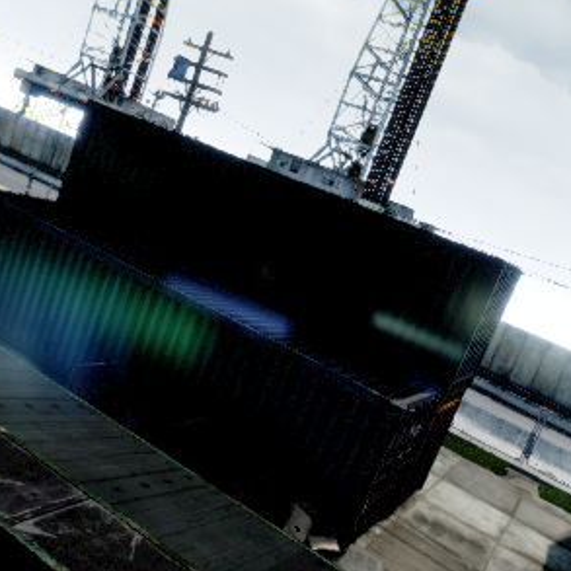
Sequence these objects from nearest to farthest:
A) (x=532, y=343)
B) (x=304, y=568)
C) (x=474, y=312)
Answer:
(x=304, y=568)
(x=474, y=312)
(x=532, y=343)

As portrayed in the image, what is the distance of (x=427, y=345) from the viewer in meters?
13.1

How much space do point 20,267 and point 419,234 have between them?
9.24 meters

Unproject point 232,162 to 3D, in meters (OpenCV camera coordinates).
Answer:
(-1.22, -2.96, 15.65)

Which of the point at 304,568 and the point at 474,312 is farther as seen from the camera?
the point at 474,312

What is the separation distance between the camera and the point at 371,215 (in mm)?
13821

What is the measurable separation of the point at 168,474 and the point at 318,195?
10.8 meters

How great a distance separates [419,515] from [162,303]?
7.45 meters

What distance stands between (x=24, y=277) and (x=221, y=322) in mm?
5536

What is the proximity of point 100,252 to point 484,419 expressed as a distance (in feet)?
60.3

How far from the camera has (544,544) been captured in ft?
47.9

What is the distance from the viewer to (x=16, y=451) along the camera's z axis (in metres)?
3.44

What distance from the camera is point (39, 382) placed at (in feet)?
16.9

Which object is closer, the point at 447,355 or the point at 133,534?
the point at 133,534

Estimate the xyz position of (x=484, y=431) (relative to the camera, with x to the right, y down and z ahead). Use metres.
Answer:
(7.67, 5.64, 23.05)

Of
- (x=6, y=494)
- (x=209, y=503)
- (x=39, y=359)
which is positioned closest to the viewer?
(x=6, y=494)

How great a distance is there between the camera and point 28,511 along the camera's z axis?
2966 millimetres

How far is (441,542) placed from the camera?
12801 mm

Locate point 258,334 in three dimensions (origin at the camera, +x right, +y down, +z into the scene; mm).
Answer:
(-480, 961, 11939)

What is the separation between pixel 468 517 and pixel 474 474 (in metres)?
3.43

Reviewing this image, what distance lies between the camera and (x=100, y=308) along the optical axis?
1389cm

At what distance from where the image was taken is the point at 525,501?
673 inches

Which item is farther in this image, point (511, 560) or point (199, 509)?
point (511, 560)
